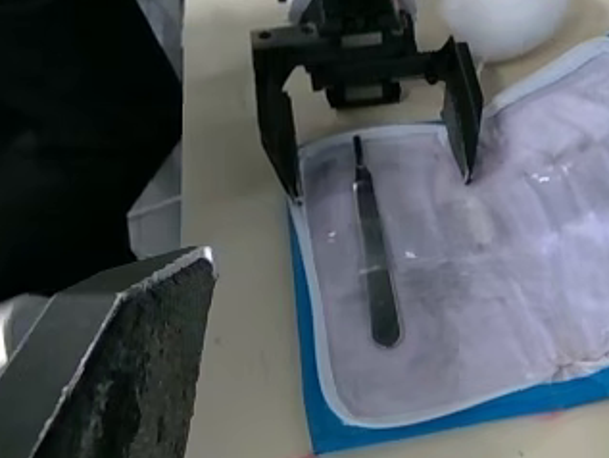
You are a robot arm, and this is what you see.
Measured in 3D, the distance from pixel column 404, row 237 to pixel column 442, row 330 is 0.050 meters.
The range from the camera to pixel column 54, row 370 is 0.067 meters.
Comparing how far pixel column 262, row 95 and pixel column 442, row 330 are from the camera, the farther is pixel column 262, row 95.
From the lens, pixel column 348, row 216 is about 0.325 meters away.
